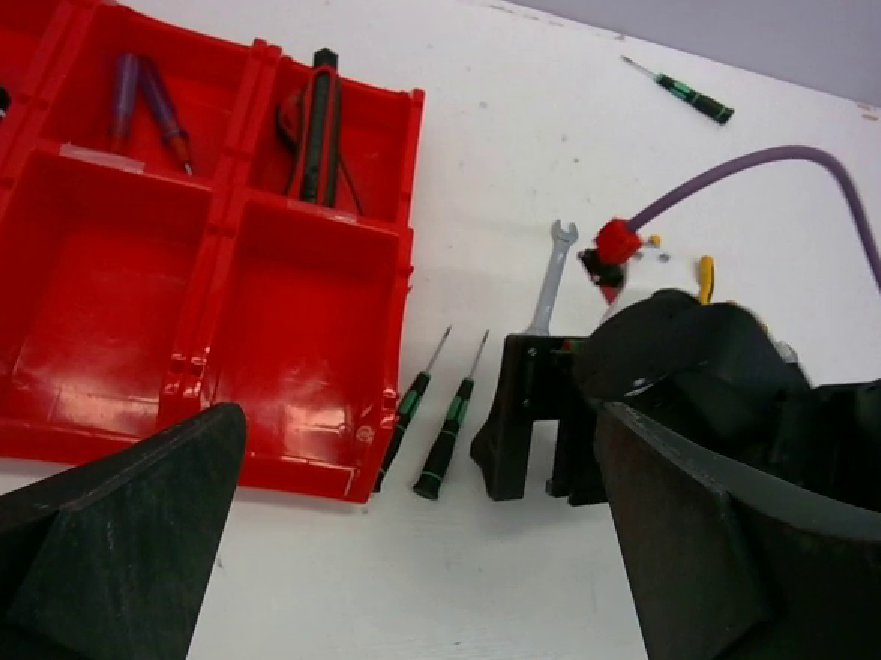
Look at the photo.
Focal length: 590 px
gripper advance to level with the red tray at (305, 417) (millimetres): 139
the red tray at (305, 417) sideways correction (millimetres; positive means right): -89
